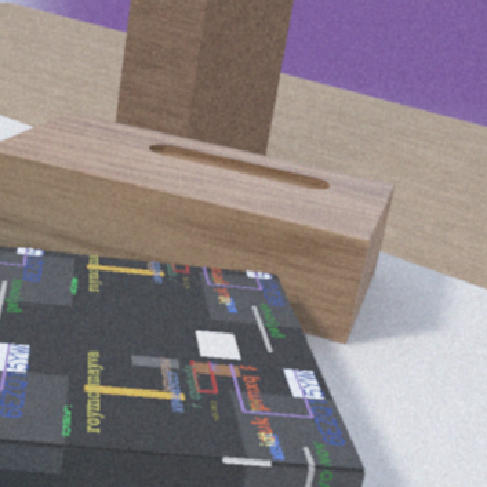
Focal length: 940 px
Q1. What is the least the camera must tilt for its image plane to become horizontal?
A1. 70°.

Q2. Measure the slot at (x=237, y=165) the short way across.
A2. 0.9 in.

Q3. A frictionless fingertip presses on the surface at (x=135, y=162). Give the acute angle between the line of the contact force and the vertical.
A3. 0°.

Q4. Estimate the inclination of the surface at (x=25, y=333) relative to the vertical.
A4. 90°.

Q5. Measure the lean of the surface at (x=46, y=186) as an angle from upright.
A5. 0°.

